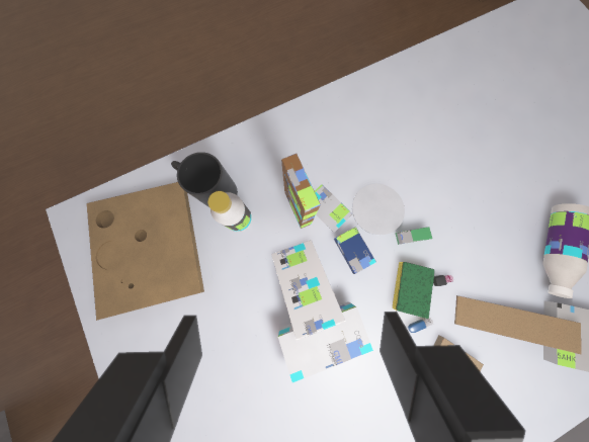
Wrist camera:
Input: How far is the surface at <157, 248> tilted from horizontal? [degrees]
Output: 0
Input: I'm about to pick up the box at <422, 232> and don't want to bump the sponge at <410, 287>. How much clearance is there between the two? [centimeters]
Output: 3.3
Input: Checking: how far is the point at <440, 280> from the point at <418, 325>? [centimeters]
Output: 9.0
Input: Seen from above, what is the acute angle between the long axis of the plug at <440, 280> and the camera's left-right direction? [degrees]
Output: 11
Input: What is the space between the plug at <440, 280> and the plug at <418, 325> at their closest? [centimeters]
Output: 5.6
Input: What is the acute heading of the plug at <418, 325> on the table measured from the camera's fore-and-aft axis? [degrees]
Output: 66
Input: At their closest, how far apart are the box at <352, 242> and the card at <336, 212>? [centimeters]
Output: 1.0
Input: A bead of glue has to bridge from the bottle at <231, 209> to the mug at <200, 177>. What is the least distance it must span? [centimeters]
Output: 0.7
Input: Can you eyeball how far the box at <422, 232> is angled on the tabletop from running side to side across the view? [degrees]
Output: 9
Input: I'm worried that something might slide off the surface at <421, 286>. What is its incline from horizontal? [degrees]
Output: 0
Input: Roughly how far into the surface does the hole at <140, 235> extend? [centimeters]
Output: 1.3
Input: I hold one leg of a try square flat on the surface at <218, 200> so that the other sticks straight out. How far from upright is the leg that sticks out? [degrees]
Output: 0
